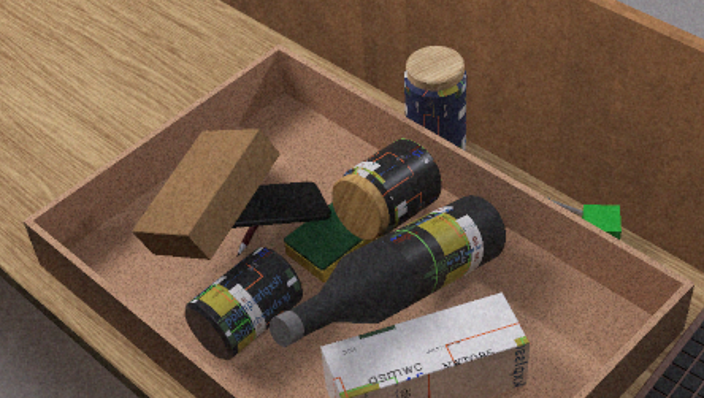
Checking the point at (x=178, y=0) against the jar at (x=387, y=189), the farther from the camera turns out to be the point at (x=178, y=0).
The can at (x=243, y=303) and the jar at (x=387, y=189) sit about 0.2 metres from each other.
The camera's distance to the box at (x=425, y=365) comes out to 1.1 metres.
In this image, the depth of the can at (x=243, y=303) is roughly 1.2 metres.
In this photo, of the point at (x=129, y=218) and the point at (x=655, y=394), the one closer to the camera is the point at (x=655, y=394).
As the crow flies, the box at (x=425, y=365) to the point at (x=692, y=94) is 0.5 metres.
As the crow flies, the point at (x=668, y=230) to the point at (x=178, y=0) is 0.8 metres.
